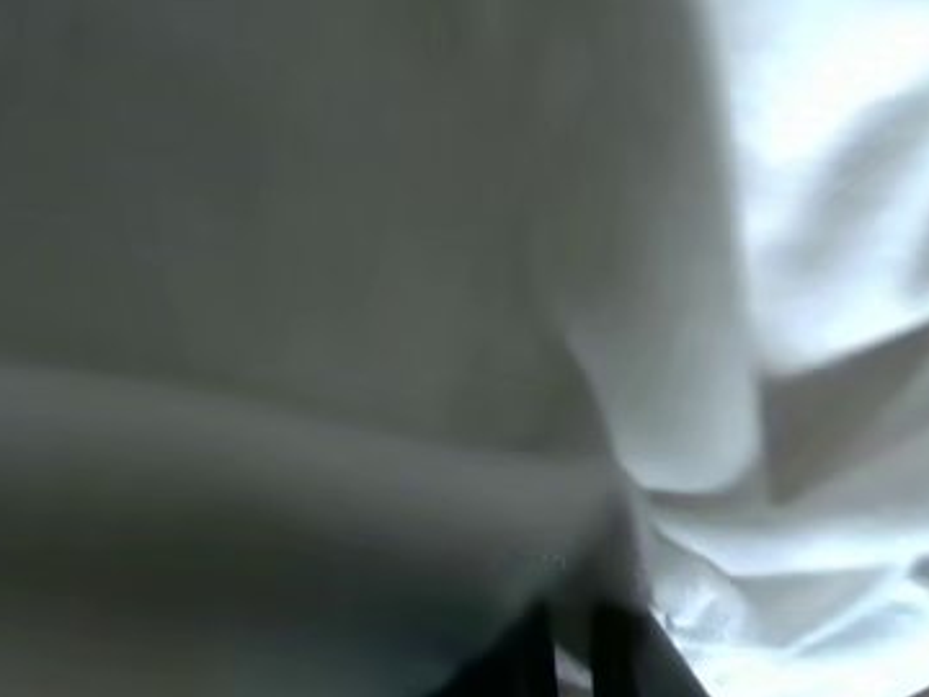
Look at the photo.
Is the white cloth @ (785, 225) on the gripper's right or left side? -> right
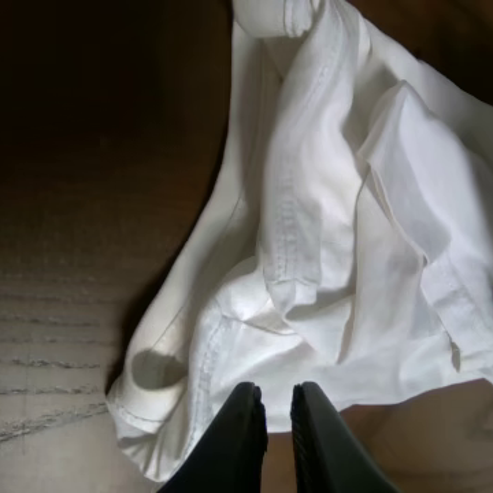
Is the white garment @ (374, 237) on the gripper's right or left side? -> right
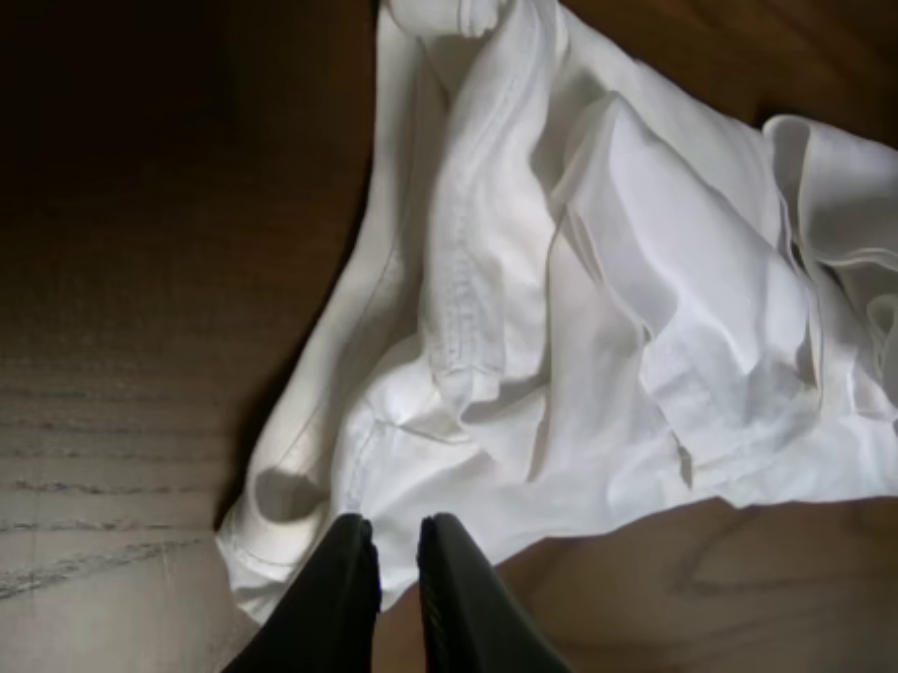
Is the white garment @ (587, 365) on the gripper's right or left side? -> right
